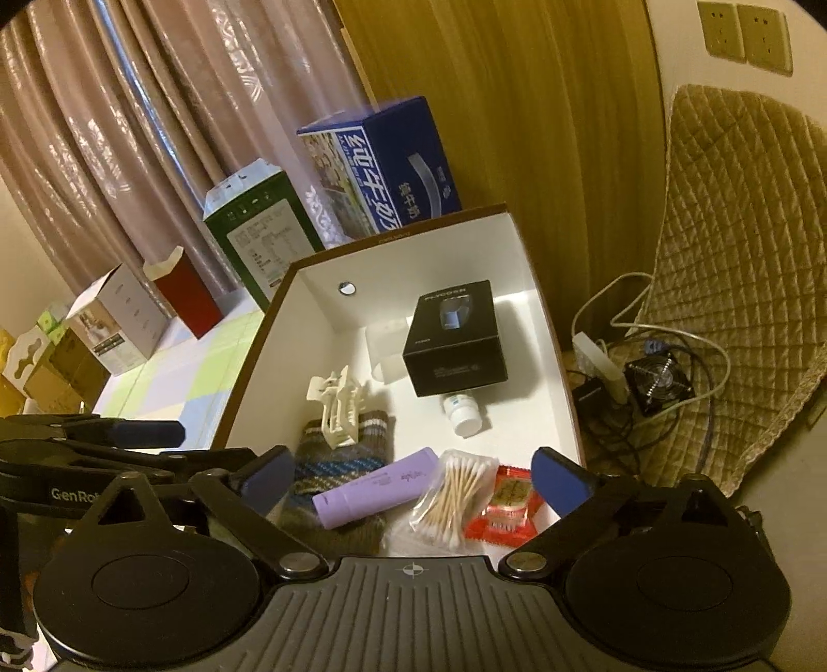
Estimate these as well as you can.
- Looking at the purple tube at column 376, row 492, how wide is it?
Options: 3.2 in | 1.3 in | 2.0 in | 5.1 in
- 1.3 in
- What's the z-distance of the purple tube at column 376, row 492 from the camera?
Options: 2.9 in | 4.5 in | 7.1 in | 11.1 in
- 11.1 in
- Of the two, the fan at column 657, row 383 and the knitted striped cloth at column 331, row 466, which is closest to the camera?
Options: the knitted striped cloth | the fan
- the knitted striped cloth
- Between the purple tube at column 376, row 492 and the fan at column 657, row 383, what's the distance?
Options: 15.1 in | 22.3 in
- 22.3 in
